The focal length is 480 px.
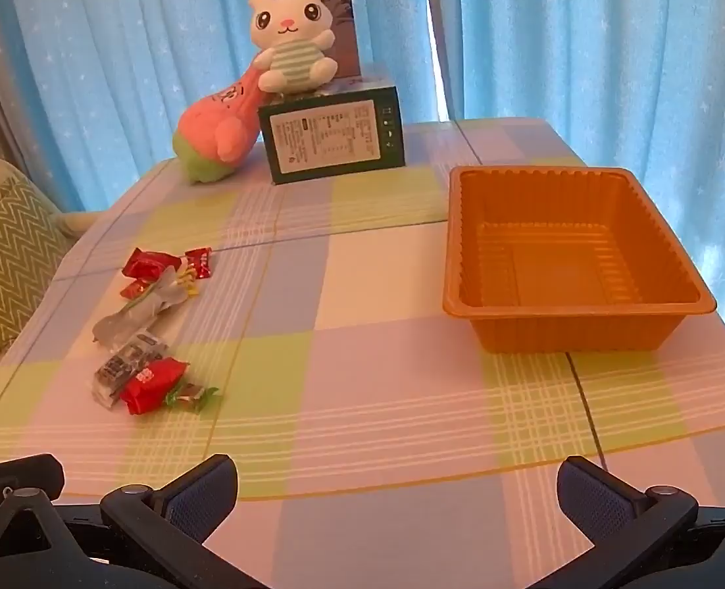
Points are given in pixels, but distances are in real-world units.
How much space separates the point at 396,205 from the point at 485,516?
43.7 cm

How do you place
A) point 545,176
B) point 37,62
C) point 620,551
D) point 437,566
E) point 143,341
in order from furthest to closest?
point 37,62 > point 545,176 > point 143,341 > point 437,566 > point 620,551

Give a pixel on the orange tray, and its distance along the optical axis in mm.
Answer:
(569, 255), 500 mm

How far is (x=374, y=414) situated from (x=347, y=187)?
1.348 ft

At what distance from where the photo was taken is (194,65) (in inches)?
40.21

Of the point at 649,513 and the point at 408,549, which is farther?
the point at 408,549

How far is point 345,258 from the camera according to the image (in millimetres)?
550

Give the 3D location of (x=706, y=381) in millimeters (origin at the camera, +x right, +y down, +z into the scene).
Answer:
(283, 66, 332)

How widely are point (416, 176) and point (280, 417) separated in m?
0.443

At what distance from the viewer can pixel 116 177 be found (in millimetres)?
1382

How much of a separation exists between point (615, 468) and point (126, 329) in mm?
464

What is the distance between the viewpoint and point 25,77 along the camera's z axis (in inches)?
47.32

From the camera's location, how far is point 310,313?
1.578ft

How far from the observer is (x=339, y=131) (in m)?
0.704

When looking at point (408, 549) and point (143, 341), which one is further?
point (143, 341)

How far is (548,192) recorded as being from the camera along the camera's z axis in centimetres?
53.8

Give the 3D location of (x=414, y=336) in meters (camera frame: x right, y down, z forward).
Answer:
(0.046, 0.037, 0.433)

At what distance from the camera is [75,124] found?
1280mm
